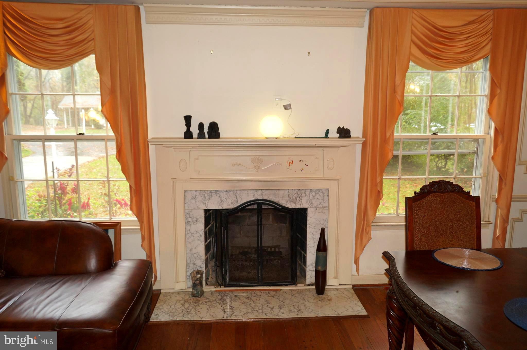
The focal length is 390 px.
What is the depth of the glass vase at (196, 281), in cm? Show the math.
Endpoints: (196, 269), (197, 297)
Real size ~ 24.2 cm
Apparent size = sqrt((197 - 196)**2 + (297 - 269)**2) = 28 px
Depth = focal length * real size / apparent size = 390 * 24.2 / 28 = 337.1 cm
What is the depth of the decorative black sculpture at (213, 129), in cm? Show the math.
Endpoints: (213, 121), (213, 138)
Real size ~ 14.4 cm
Apparent size = 138 - 121 = 17 px
Depth = focal length * real size / apparent size = 390 * 14.4 / 17 = 330.4 cm
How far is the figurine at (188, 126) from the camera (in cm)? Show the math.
Endpoints: (188, 115), (188, 139)
Real size ~ 19.7 cm
Apparent size = 139 - 115 = 24 px
Depth = focal length * real size / apparent size = 390 * 19.7 / 24 = 320.1 cm
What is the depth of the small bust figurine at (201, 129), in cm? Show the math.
Endpoints: (201, 122), (201, 139)
Real size ~ 14.1 cm
Apparent size = 139 - 122 = 17 px
Depth = focal length * real size / apparent size = 390 * 14.1 / 17 = 323.5 cm
